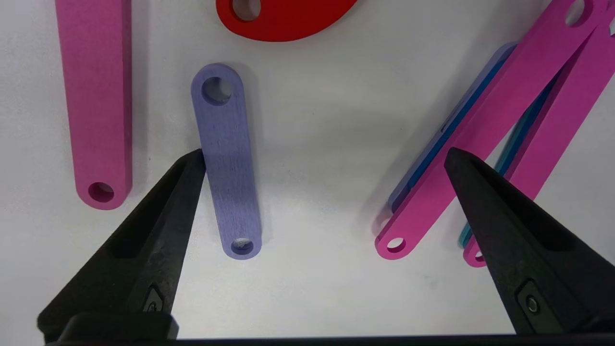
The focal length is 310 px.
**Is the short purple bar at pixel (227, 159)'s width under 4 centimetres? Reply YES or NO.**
YES

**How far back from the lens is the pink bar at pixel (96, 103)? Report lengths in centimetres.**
10 centimetres

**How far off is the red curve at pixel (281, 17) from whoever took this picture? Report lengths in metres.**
0.10 metres

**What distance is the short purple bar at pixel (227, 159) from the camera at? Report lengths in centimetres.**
12 centimetres

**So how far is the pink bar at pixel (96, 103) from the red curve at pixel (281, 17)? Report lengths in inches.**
3 inches

